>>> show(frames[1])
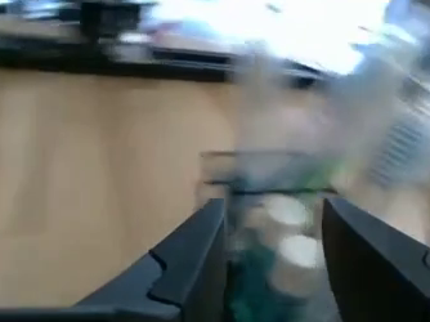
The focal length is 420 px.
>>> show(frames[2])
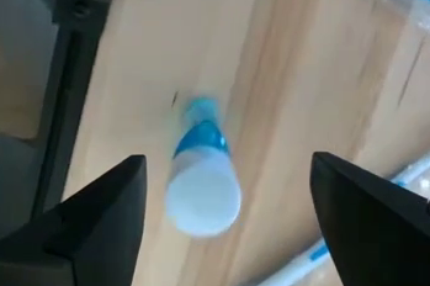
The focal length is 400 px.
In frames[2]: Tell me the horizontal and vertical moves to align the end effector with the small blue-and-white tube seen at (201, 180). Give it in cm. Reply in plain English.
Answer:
Go 1.0 centimeters left and 0.2 centimeters down.
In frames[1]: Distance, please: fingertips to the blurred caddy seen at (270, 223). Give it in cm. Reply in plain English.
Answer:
It's 10.6 centimeters.
